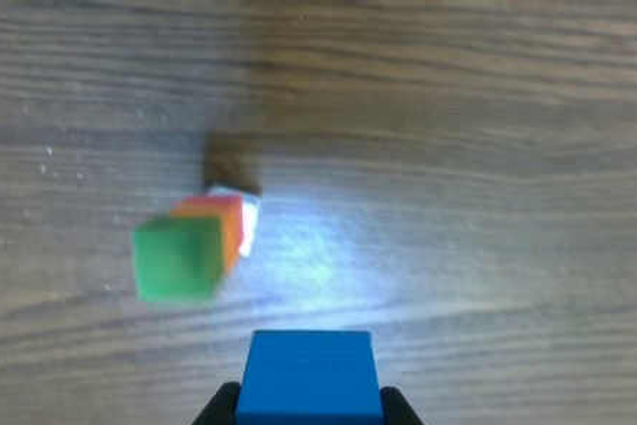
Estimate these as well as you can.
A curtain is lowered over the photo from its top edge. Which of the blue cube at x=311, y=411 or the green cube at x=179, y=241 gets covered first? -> the green cube
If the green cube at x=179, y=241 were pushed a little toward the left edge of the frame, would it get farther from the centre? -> yes
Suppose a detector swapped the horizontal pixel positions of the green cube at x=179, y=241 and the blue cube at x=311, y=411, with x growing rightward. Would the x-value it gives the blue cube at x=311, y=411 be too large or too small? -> too small
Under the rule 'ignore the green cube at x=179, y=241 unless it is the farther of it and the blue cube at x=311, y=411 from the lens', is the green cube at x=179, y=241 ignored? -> no
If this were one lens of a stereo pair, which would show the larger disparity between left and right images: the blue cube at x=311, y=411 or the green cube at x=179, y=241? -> the blue cube
